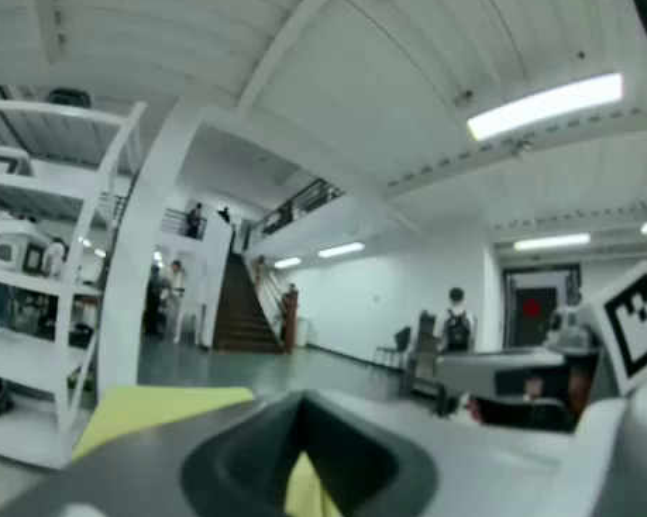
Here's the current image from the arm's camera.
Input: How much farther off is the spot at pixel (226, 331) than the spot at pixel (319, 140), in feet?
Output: 3.9
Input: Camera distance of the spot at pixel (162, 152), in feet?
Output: 3.9
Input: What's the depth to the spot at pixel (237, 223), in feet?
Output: 22.9
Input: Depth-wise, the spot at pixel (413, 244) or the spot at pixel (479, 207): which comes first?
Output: spot at pixel (479, 207)
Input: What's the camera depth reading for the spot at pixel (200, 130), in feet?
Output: 15.5
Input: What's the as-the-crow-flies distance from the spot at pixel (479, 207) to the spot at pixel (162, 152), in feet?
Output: 12.3
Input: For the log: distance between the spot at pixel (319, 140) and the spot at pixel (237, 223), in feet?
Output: 18.5
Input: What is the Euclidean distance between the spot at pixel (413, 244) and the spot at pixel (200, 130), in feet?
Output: 18.9
